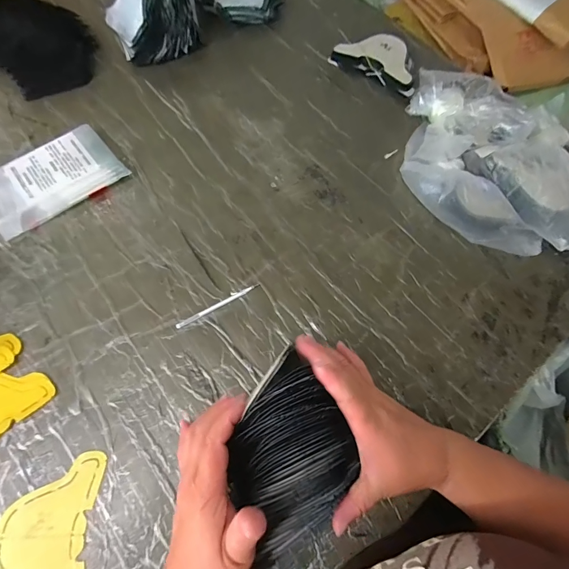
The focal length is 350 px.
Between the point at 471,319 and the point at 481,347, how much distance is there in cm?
3.5

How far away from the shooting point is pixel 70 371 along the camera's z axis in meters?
0.395

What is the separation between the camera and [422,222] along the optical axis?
479mm

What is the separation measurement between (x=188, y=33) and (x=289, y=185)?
316 millimetres

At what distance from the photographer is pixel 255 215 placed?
478 millimetres

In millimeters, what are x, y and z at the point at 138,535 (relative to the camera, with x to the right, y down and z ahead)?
(-140, 242, 336)

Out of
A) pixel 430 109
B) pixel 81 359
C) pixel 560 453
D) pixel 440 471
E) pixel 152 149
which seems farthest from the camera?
pixel 560 453

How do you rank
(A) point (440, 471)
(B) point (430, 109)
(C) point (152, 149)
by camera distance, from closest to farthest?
(A) point (440, 471) < (B) point (430, 109) < (C) point (152, 149)

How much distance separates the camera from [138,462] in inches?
14.22

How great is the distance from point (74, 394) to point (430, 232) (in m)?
0.480

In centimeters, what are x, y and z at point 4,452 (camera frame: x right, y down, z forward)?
(-28.9, 17.4, 36.1)

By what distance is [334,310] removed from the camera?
0.429 m

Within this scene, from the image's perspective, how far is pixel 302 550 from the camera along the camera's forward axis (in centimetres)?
33.4

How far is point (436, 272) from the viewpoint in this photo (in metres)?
0.454

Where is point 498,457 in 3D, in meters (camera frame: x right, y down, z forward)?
(0.195, 0.157, 0.318)

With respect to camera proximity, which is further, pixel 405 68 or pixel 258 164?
pixel 405 68

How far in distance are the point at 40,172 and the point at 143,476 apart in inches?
15.85

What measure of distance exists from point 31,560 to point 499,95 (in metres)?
0.775

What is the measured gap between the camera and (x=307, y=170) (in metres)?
0.509

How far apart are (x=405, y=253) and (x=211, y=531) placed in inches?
14.62

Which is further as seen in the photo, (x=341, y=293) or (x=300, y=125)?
(x=300, y=125)

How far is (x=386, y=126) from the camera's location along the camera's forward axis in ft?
1.761

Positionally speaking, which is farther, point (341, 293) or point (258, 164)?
point (258, 164)
